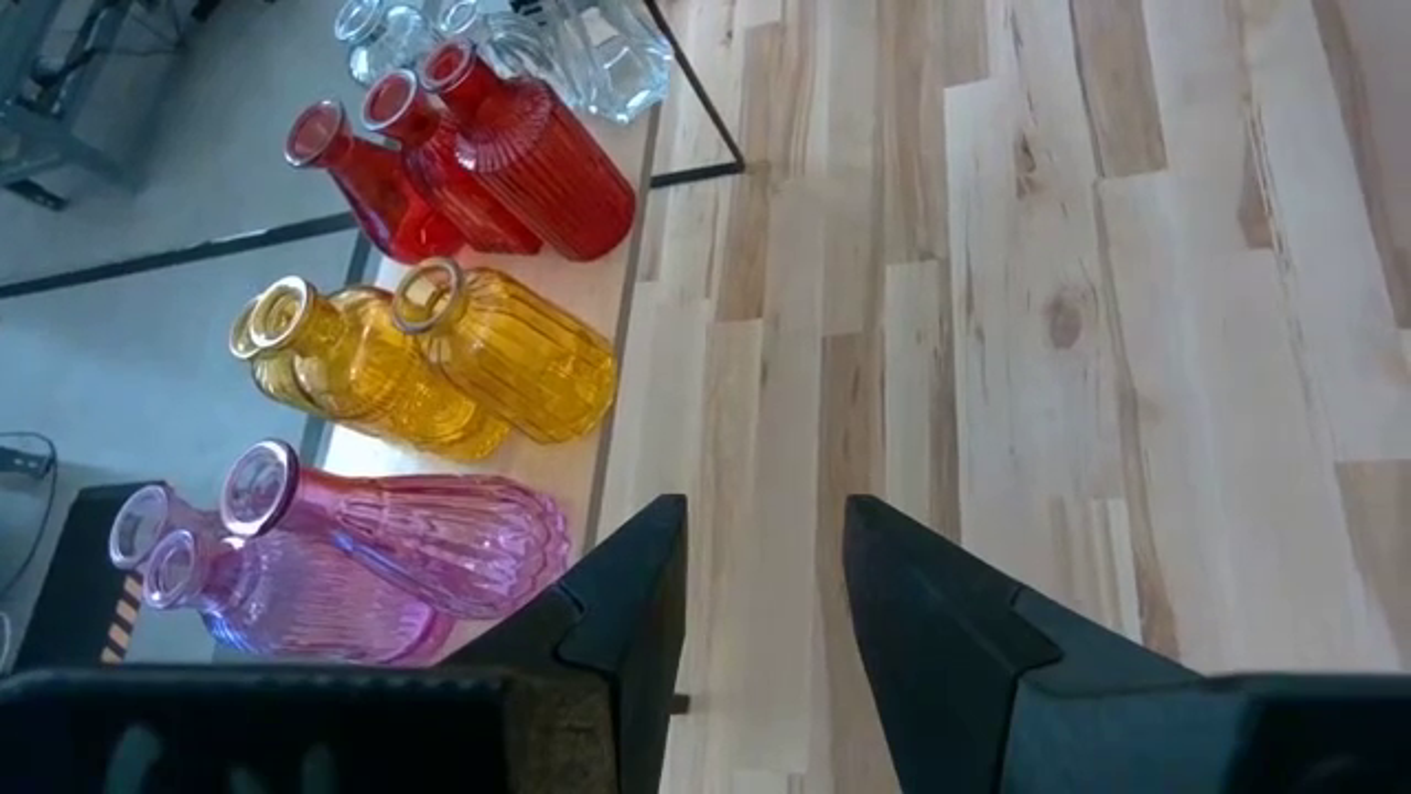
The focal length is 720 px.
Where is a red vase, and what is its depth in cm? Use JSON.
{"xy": [532, 153], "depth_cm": 34.1}
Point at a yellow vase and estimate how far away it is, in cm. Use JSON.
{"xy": [525, 360], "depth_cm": 31.7}
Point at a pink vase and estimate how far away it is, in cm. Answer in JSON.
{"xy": [292, 603], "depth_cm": 29.0}
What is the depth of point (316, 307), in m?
0.303
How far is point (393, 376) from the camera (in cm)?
32.6
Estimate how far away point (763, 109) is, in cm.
59.3
